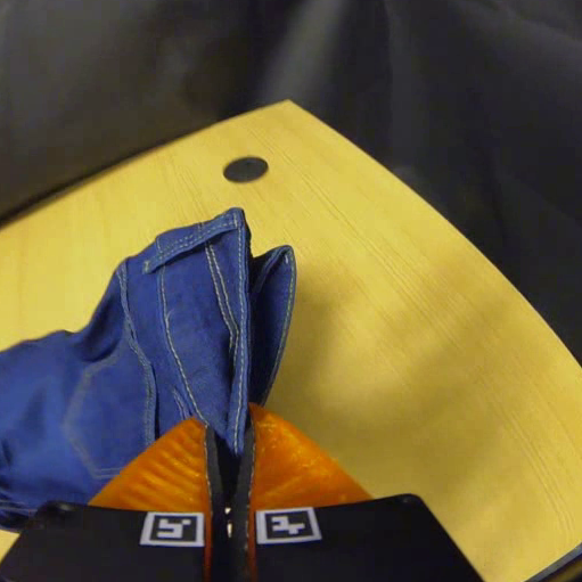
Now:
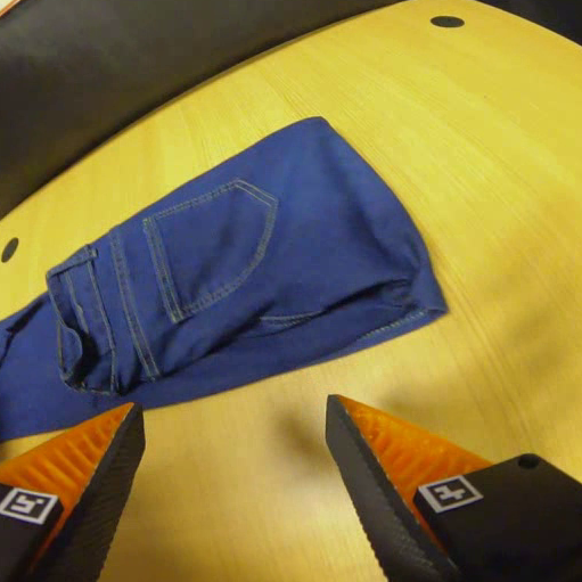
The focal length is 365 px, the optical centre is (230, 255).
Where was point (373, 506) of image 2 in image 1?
on the gripper
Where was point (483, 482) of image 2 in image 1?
on the gripper
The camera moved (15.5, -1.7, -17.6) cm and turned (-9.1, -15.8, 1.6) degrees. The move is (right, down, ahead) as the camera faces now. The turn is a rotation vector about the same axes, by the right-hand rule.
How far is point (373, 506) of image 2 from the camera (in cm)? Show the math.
In image 1: it moves with the camera, so can't triangulate
Depth by eye ≈ 7.7 cm
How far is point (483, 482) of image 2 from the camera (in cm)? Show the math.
In image 1: it moves with the camera, so can't triangulate
Depth by eye ≈ 6.1 cm
